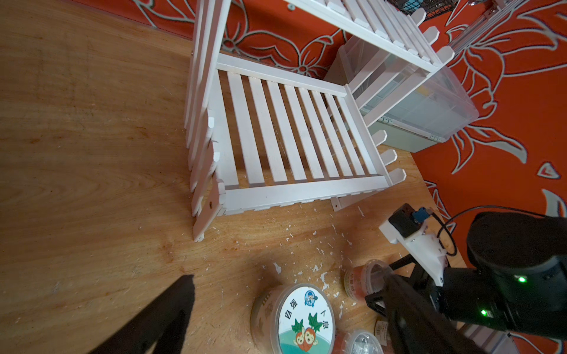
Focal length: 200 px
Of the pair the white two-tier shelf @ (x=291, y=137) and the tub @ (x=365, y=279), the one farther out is the tub.
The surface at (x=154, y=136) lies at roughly 32.5 centimeters from the camera.
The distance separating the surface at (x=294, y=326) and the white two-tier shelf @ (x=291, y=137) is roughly 21.3 centimeters.
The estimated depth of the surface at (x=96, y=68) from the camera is 32.8 centimeters.
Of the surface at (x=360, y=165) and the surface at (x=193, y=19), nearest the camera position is the surface at (x=360, y=165).
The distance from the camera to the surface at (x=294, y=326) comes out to 22.7 centimeters.
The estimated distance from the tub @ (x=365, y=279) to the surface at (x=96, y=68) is 56.1 centimeters.
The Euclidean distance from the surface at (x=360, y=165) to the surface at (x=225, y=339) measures 29.6 centimeters.
